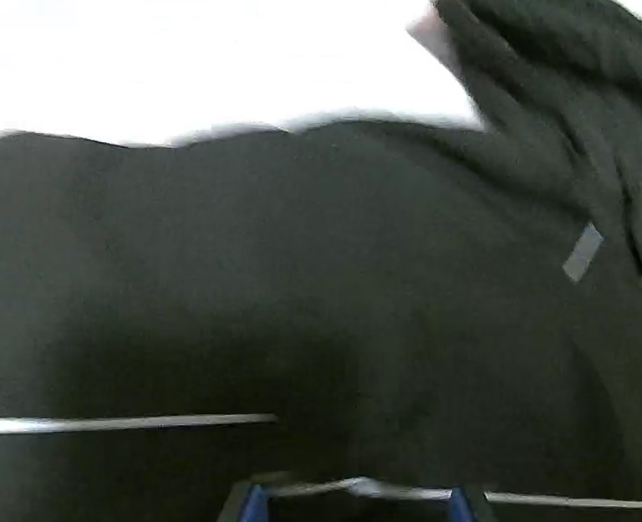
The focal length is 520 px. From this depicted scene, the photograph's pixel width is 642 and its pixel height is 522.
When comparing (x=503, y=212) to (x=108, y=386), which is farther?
(x=503, y=212)

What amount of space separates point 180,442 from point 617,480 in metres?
0.18

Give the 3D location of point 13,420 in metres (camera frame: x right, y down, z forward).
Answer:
(-0.102, 0.047, 0.141)

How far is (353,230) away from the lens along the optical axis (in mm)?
217

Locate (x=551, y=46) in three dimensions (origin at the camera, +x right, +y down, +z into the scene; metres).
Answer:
(0.155, -0.158, 0.313)

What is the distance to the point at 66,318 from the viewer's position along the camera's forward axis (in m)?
0.17

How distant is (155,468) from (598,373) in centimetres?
18.9

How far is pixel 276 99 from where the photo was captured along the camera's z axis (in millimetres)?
261

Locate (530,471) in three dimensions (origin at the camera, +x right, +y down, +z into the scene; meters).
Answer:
(0.080, 0.078, 0.172)

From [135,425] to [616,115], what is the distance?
35.2 centimetres

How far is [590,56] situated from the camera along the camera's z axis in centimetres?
31.4

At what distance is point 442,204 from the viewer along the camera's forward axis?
9.35 inches

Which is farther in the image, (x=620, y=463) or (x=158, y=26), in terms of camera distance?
(x=158, y=26)

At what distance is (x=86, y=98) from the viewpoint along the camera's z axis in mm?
231

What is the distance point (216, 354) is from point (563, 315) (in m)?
0.16

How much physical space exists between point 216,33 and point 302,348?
0.20m

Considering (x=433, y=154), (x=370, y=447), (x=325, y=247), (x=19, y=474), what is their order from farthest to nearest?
1. (x=433, y=154)
2. (x=325, y=247)
3. (x=370, y=447)
4. (x=19, y=474)

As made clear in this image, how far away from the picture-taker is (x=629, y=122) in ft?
1.03

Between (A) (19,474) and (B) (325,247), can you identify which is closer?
(A) (19,474)

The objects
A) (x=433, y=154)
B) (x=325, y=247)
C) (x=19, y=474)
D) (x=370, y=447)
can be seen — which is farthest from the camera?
(x=433, y=154)

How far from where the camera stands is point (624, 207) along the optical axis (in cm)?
27.4

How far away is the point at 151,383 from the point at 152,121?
0.431 ft

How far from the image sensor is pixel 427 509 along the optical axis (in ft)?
0.51
